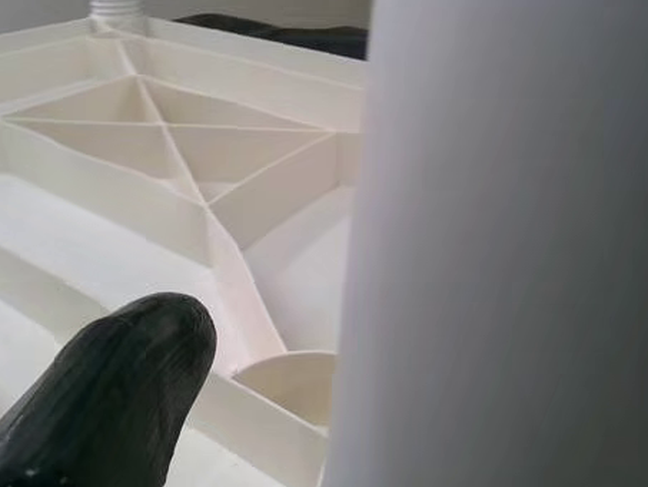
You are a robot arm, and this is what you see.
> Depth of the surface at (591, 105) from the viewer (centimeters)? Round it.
5
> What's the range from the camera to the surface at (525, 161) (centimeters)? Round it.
5
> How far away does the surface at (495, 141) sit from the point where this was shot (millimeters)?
57
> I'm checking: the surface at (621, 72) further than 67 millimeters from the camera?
no
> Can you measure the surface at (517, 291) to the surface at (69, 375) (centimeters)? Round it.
5
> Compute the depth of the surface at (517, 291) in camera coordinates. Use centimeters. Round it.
6
